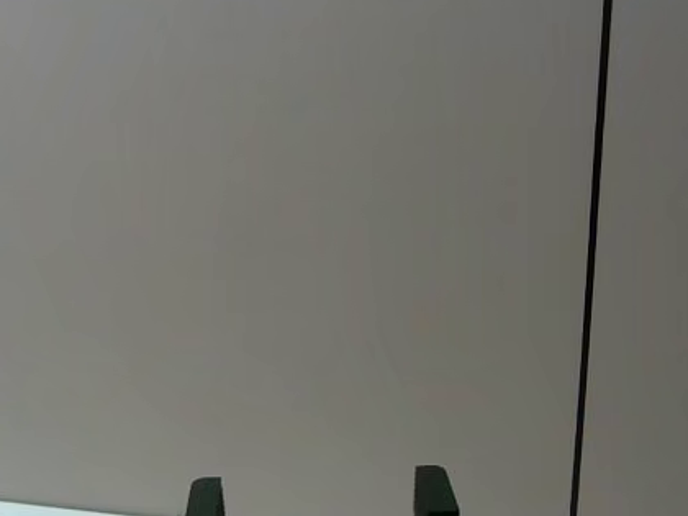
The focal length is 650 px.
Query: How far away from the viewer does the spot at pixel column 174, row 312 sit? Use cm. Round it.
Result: 45 centimeters.
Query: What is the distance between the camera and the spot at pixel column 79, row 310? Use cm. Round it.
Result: 46 centimeters.
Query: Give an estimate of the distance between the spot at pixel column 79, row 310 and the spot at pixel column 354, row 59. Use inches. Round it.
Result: 10 inches.
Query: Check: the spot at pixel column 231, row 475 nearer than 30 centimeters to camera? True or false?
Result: False.
